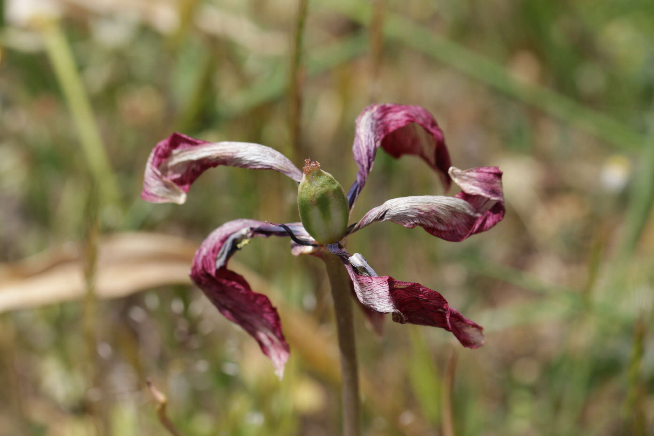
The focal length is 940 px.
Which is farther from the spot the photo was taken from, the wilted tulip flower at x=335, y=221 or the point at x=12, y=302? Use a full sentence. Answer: Comparing how far the wilted tulip flower at x=335, y=221 and the point at x=12, y=302 are from the camera, the farther is the point at x=12, y=302.
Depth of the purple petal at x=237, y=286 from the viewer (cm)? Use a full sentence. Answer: The z-distance from the camera to the purple petal at x=237, y=286 is 17.8 centimeters.
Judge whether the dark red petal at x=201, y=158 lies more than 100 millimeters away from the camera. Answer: Yes.
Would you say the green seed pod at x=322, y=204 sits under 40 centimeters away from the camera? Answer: Yes.
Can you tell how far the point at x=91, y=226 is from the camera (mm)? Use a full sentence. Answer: The point at x=91, y=226 sits 214 millimeters from the camera.
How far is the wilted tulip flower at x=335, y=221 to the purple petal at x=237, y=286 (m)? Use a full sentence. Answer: The purple petal at x=237, y=286 lies at a distance from the wilted tulip flower at x=335, y=221 of about 0.025 meters.
